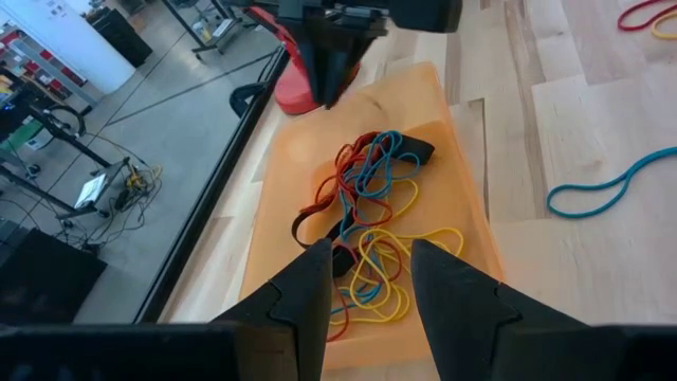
**My camera shows the orange bin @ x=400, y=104; should I move up or down in this frame to point straight at it? Reply in plain English.**
Nudge it up.

**how much further does the gripper need to advance to be level with the orange bin
Report lengths in centimetres. Roughly is fine. Reply in plain English.**
Something like 29 cm.

**What's the sideways correction so the jaws line up with the orange bin? Report lengths in centimetres. Roughly is fine. Reply in plain English.**
For the orange bin: 5 cm to the right.

